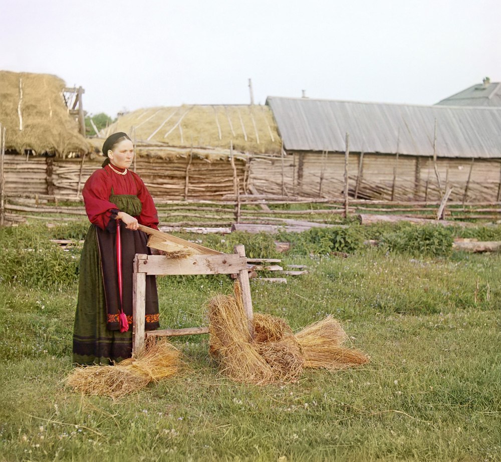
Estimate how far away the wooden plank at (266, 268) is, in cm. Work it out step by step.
Edge pixels: (255, 268), (282, 267)
Actual size ≈ 35.8 cm
Size in the image = √((282 − 255)² + (268 − 267)²) = 27 px
Focal length ≈ 550 px
Distance from the camera = focal length × actual size / size in the image = 550 × 35.8 / 27 = 729.3 cm
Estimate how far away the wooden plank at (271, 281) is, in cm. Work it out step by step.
Edge pixels: (257, 280), (287, 280)
Actual size ≈ 36.6 cm
Size in the image = 287 − 257 = 30 px
Distance from the camera = focal length × actual size / size in the image = 550 × 36.6 / 30 = 671.0 cm
